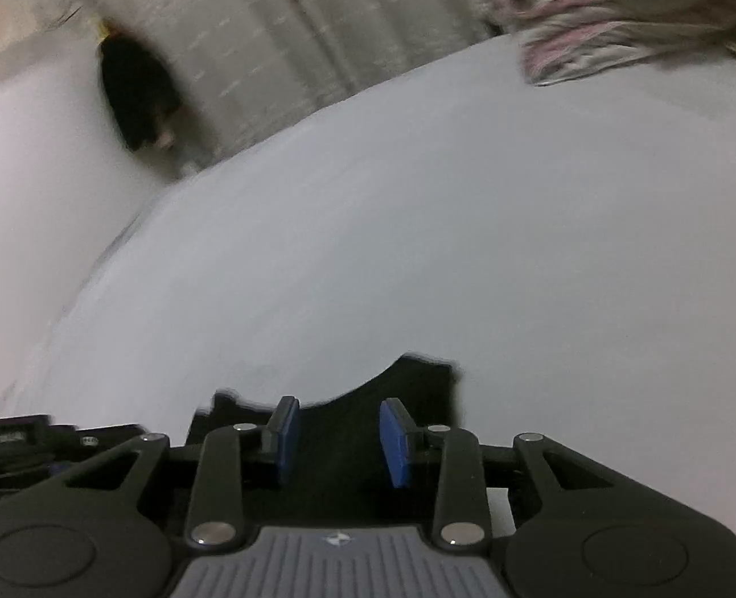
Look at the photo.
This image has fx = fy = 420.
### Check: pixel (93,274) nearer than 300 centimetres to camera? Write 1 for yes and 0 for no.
1

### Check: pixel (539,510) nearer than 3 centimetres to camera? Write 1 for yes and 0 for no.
0

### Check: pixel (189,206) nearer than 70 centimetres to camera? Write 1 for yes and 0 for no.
0

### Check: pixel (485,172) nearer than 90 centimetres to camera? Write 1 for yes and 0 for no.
1

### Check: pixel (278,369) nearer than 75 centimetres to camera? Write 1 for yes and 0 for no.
1

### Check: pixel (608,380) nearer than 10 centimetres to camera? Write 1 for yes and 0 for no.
0

